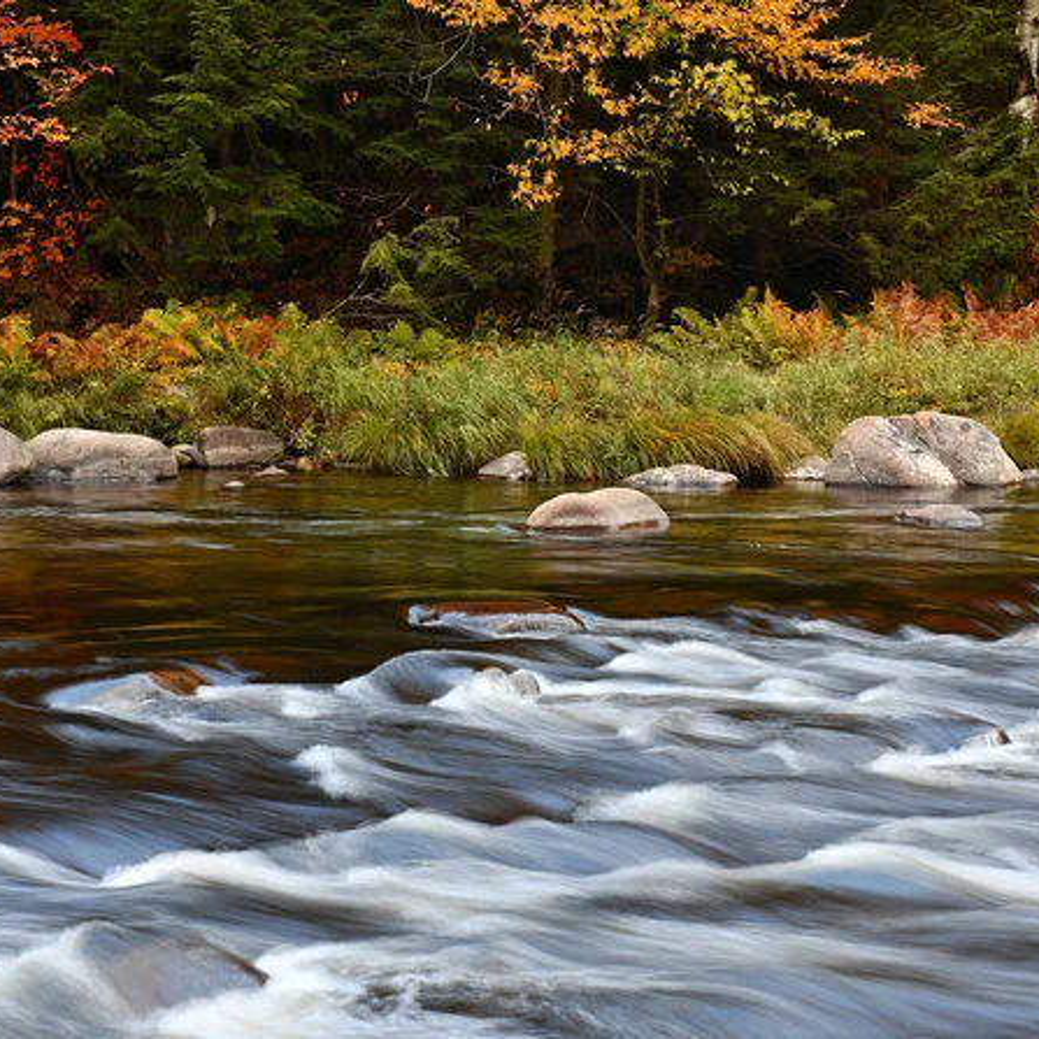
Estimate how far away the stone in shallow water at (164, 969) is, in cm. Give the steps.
Endpoints: (92, 963), (267, 978)
Physical span ≈ 34.9 cm
Span in pixels = √((267 − 92)² + (978 − 963)²) = 176 px
Focal length ≈ 1750 px
Distance = focal length × physical span ÷ span in pixels = 1750 × 34.9 ÷ 176 = 347.0 cm
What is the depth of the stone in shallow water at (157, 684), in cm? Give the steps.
Endpoints: (97, 696), (205, 683)
Physical span ≈ 35.7 cm
Span in pixels = √((205 − 97)² + (696 − 683)²) = 109 px
Distance = focal length × physical span ÷ span in pixels = 1750 × 35.7 ÷ 109 = 573.2 cm
